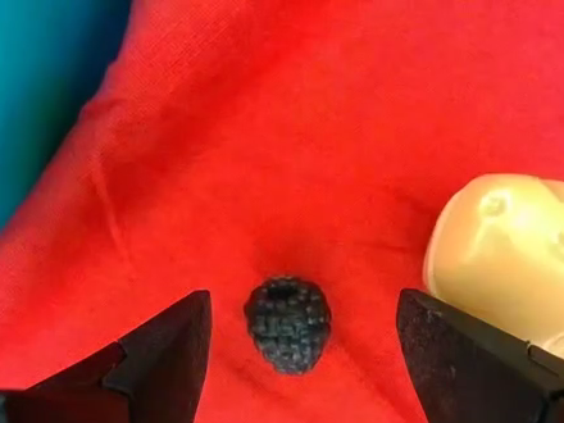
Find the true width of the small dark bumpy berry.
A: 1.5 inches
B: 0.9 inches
B: 0.9 inches
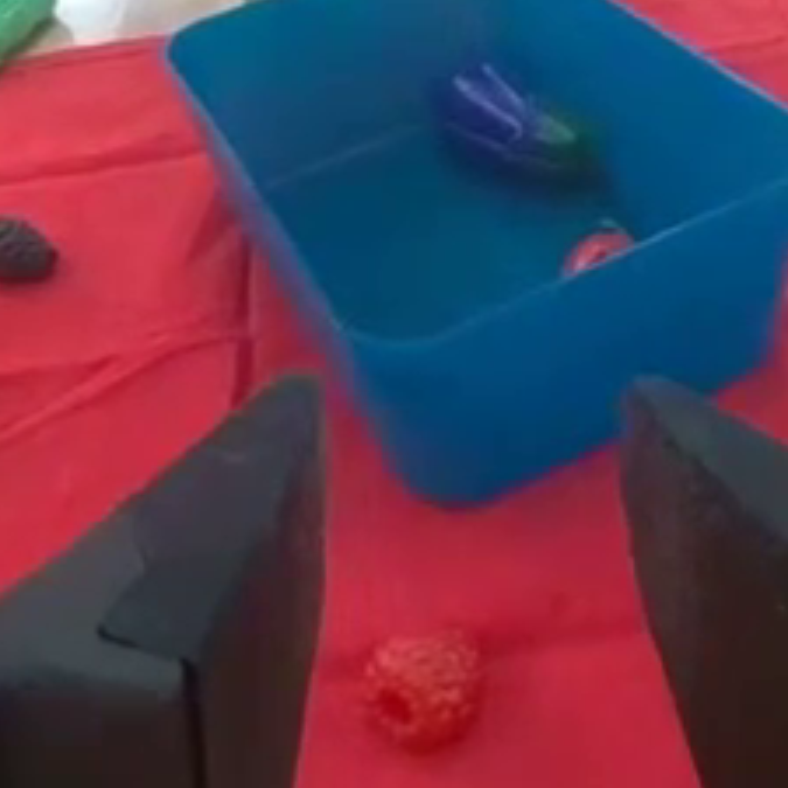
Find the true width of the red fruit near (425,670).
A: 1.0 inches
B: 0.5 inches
A: 1.0 inches
